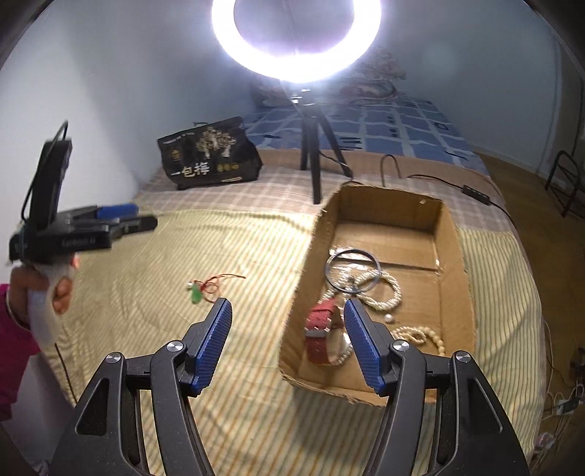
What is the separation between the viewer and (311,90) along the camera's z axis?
1.031ft

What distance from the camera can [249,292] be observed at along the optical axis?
0.288 meters

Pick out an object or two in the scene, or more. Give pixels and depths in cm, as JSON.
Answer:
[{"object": "box", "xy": [453, 256], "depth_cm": 21.6}]

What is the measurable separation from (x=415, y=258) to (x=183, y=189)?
532 mm

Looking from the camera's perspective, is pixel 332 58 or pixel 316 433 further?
pixel 332 58

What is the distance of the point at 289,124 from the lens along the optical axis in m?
0.762

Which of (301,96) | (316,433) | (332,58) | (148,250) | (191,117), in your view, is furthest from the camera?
(191,117)

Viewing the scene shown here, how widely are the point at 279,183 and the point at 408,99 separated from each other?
1.179 m

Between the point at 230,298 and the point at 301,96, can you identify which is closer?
the point at 230,298

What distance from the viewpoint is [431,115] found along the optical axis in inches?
31.25

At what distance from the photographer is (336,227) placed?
33.4 cm

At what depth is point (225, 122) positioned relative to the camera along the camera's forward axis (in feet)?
1.310

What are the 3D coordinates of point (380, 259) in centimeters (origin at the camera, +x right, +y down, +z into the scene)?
(12.3, 2.1, 28.1)

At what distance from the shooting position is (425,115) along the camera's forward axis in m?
0.793

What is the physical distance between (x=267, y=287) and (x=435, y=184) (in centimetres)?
39.2

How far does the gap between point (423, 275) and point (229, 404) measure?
0.920 feet

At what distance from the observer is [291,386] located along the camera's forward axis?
199mm

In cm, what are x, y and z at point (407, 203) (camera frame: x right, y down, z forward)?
(17.3, -5.7, 28.9)
